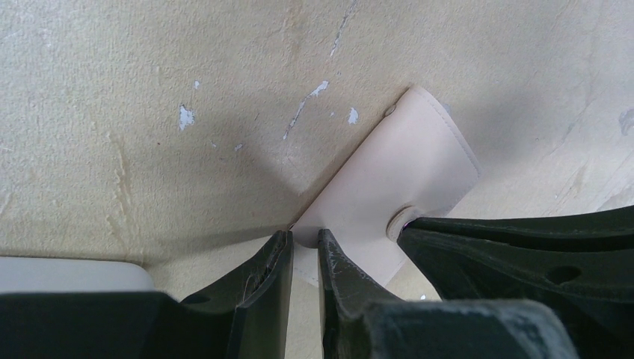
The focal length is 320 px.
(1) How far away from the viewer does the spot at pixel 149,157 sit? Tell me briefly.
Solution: From where the picture was taken, the spot at pixel 149,157 is about 11.6 cm away.
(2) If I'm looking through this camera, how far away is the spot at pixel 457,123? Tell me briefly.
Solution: The spot at pixel 457,123 lies at roughly 17.8 cm from the camera.
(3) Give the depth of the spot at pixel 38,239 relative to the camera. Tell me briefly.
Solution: The spot at pixel 38,239 lies at roughly 11.1 cm from the camera.
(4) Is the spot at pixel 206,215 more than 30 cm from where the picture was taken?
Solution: no
